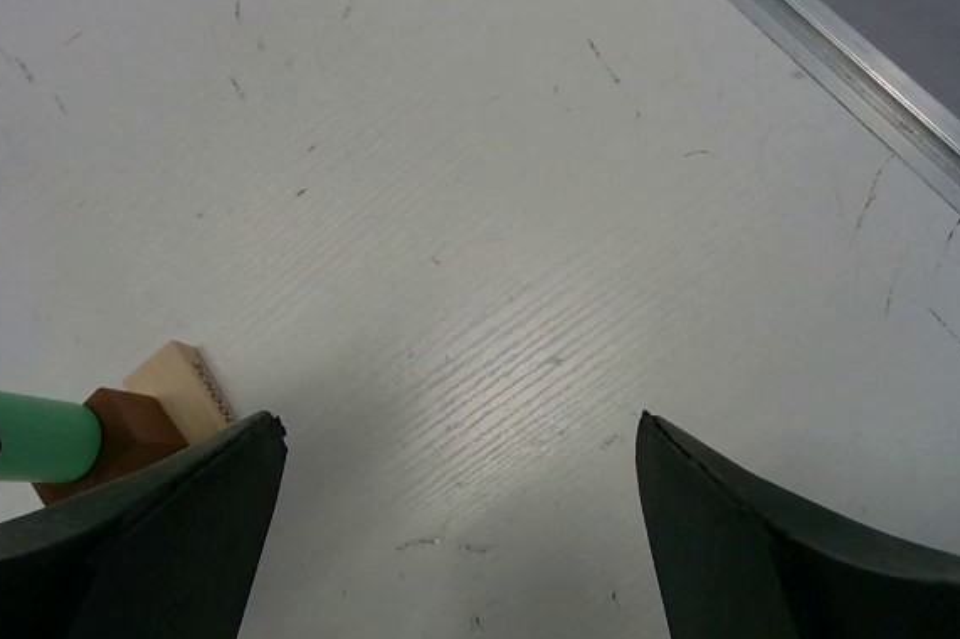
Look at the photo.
Input: Which side of the cylinder at (51, 439) is its near side to the gripper, right or left, as the camera sees it? Answer in JSON.
Output: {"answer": "right"}
Input: Judged from the camera's view, is the sentence 'the cylinder at (51, 439) is not on the gripper's left' true or false? Answer in JSON.
Output: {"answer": "false"}
